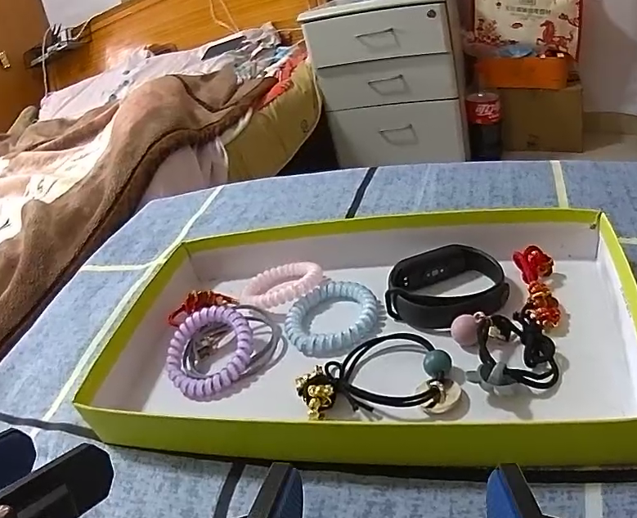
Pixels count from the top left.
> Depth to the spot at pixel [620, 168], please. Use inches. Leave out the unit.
13.8
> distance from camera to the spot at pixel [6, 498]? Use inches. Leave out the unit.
4.1
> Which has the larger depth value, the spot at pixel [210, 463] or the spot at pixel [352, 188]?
spot at pixel [352, 188]
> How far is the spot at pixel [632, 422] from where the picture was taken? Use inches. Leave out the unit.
5.7
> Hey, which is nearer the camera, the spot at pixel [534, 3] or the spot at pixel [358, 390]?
spot at pixel [358, 390]
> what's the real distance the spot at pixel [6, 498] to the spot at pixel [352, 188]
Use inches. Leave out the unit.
13.9
